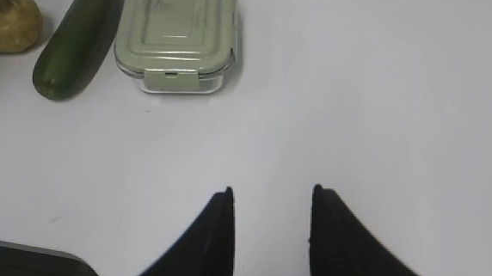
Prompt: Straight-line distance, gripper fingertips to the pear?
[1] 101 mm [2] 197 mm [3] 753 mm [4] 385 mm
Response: 4

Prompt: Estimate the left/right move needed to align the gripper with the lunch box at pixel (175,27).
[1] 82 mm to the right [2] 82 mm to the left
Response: 2

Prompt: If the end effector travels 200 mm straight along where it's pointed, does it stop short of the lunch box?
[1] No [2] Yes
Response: 2

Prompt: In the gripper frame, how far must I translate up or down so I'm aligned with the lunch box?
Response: 2 mm up

